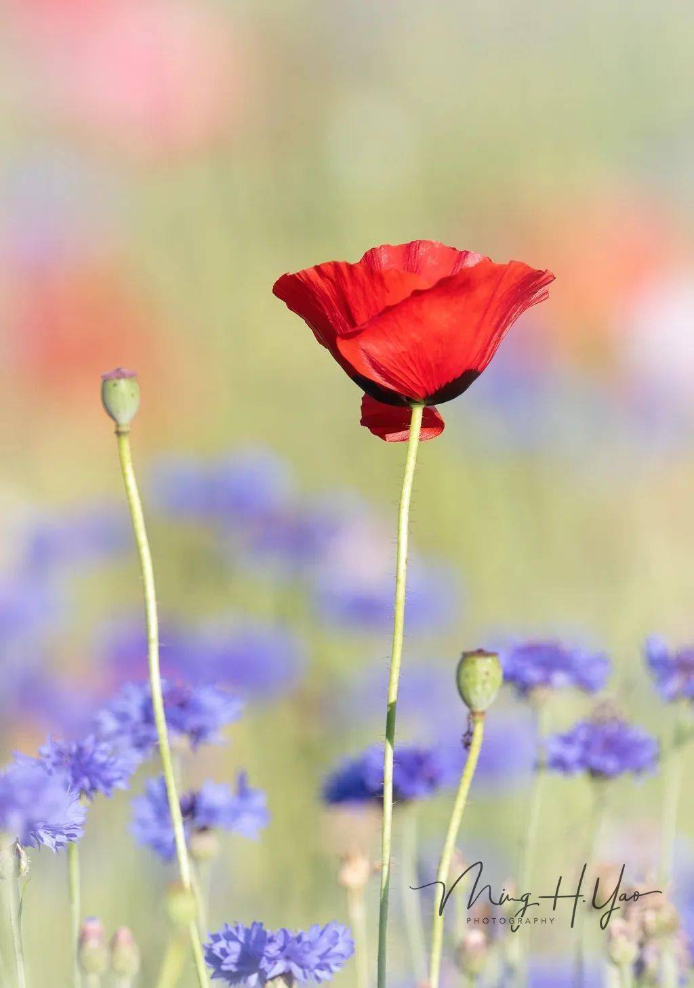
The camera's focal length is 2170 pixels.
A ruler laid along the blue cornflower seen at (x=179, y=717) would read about 1.7 in.
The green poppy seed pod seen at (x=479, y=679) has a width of 0.4 in.
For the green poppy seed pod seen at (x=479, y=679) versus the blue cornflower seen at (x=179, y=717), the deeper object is the blue cornflower.
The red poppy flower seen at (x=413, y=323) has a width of 2.2 in.
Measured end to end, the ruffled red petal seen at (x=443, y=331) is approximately 2.1 in.
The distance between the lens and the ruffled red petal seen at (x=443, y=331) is 20.6 in.
